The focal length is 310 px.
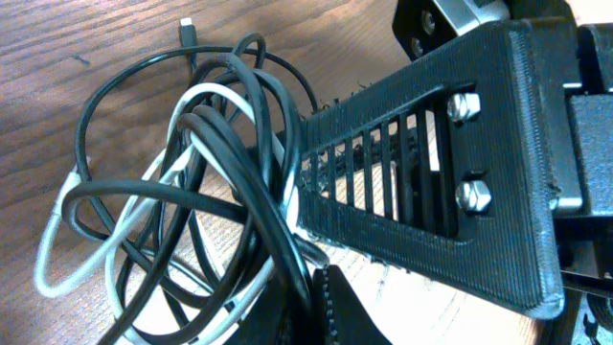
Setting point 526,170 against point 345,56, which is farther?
point 345,56

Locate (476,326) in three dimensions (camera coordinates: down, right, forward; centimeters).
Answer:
(14.6, 16.0, 29.4)

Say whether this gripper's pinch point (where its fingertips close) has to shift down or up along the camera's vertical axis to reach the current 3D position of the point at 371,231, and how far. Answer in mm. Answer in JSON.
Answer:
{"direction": "up", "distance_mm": 19}

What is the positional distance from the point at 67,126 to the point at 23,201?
0.154 ft

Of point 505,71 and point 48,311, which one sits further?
point 48,311

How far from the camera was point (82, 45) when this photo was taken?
0.19 metres

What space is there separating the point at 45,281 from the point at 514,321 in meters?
0.40

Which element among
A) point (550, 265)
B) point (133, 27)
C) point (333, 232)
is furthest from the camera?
point (133, 27)

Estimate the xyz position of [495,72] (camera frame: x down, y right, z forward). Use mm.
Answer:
(-22, 41, 68)

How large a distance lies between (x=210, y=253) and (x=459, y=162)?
0.17 metres

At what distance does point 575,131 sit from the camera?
0.229 feet

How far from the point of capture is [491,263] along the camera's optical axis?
0.207 feet

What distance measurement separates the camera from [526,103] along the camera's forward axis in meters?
0.07

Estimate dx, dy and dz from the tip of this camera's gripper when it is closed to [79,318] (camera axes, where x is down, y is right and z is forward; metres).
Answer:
(0.043, -0.119, 0.066)

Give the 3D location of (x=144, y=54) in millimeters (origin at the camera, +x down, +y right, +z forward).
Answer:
(-81, -112, 210)

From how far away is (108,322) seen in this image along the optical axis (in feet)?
0.55

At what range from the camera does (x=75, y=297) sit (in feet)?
0.53

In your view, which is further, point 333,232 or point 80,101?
point 80,101

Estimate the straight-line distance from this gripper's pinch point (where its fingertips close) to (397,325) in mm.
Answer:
196

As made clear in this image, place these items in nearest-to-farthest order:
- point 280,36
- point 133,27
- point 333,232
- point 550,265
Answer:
point 550,265 → point 333,232 → point 133,27 → point 280,36

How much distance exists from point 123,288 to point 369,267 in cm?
17.4

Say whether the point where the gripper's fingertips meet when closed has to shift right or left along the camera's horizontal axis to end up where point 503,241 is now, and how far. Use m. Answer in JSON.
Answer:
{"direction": "right", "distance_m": 0.040}

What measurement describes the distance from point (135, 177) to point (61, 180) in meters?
0.04

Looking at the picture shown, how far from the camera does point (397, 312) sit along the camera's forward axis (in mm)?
256

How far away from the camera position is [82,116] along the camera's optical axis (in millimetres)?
181

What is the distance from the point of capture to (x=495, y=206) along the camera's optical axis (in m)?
0.07

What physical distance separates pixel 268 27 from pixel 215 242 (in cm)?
18.2
